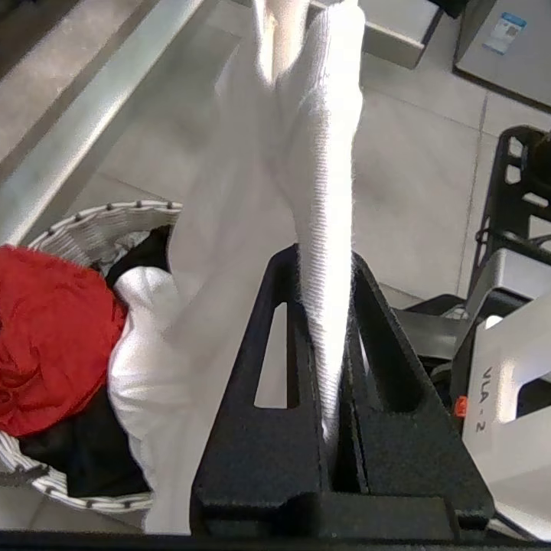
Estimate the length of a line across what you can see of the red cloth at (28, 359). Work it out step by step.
Real size ~ 19.4 cm
Edges: (5, 431), (61, 259)
Apparent size = sqrt((61 - 5)**2 + (431 - 259)**2) = 181 px
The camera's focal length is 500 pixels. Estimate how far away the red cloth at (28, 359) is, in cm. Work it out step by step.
Distance from the camera = focal length * real size / apparent size = 500 * 19.4 / 181 = 53.6 cm
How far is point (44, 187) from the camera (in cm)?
92.5
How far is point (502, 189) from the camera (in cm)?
60.5
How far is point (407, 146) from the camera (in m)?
1.298
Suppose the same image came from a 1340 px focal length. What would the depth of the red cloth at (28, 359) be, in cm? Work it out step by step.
Distance from the camera = focal length * real size / apparent size = 1340 * 19.4 / 181 = 143.6 cm
